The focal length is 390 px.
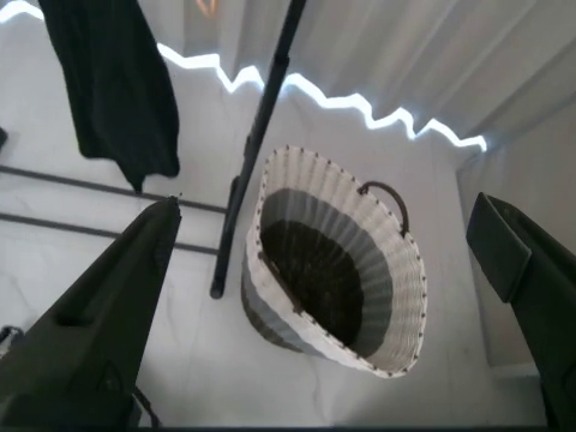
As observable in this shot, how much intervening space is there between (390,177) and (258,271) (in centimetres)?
85.4

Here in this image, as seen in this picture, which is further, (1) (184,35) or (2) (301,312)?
(1) (184,35)

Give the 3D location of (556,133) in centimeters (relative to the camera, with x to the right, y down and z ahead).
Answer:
(85.2, -26.1, 120.8)

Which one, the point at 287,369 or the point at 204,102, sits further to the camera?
the point at 204,102

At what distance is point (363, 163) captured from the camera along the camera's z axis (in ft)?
4.77

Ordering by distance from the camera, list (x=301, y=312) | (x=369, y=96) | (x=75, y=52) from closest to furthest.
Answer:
(x=75, y=52) → (x=301, y=312) → (x=369, y=96)

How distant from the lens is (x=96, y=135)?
29.18 inches

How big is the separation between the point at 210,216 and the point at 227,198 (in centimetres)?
8.3

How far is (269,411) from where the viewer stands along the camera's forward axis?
1.05 meters

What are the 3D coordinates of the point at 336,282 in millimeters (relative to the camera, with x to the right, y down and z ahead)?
(144, 197, 1148)

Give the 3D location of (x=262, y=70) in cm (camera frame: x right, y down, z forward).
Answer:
(-8.7, -49.4, 132.0)

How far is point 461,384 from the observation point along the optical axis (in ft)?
3.98

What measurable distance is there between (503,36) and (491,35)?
1.25 inches

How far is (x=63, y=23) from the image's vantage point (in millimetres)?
557

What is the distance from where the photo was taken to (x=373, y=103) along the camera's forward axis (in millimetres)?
1441

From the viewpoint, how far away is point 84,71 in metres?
0.62

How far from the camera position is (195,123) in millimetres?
1329

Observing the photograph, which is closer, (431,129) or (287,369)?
(287,369)

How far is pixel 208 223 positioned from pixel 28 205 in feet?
1.64

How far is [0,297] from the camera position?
39.21 inches

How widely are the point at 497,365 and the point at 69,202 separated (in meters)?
1.42

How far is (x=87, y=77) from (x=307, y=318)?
22.03 inches

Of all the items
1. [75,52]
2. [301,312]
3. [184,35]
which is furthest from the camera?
[184,35]
